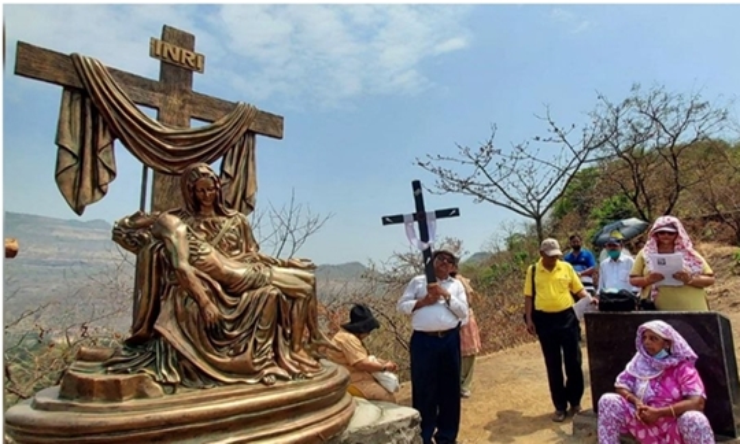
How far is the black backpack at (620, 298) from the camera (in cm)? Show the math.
Edge pixels: (598, 300), (638, 300)
True size ≈ 34.7 cm
Size in the image = 638 - 598 = 40 px
Focal length ≈ 540 px
Depth = focal length * true size / size in the image = 540 * 34.7 / 40 = 468.4 cm
